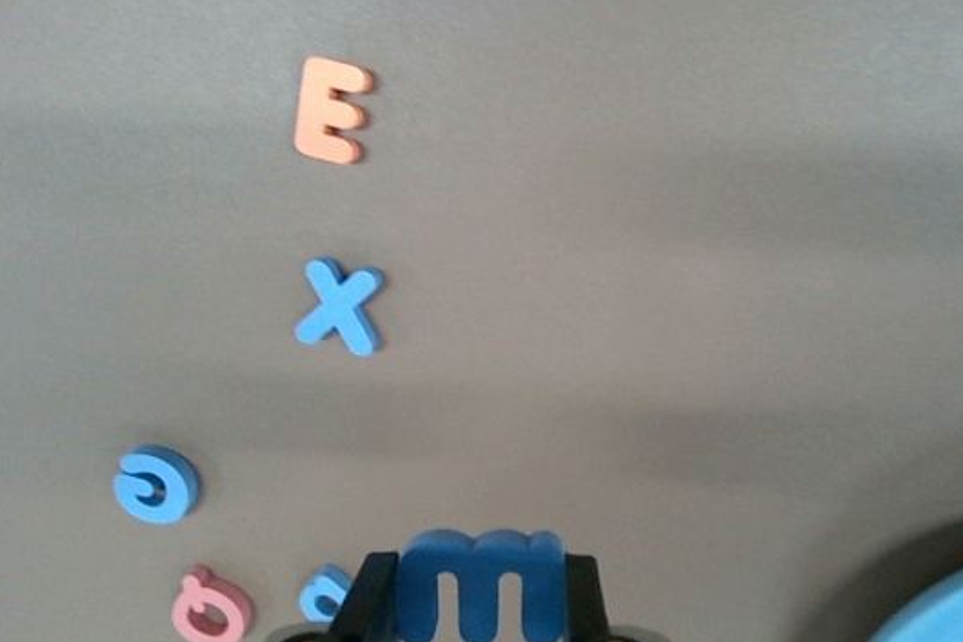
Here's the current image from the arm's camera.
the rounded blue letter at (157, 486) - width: 3.4 cm
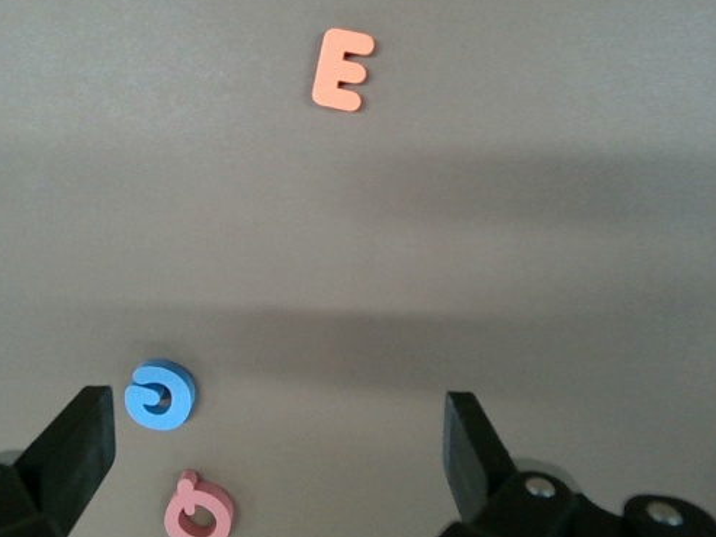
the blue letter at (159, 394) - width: 3.1 cm
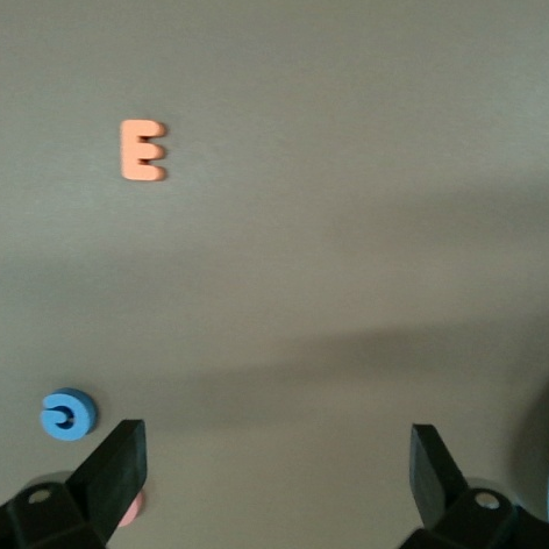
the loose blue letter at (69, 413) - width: 3.4 cm
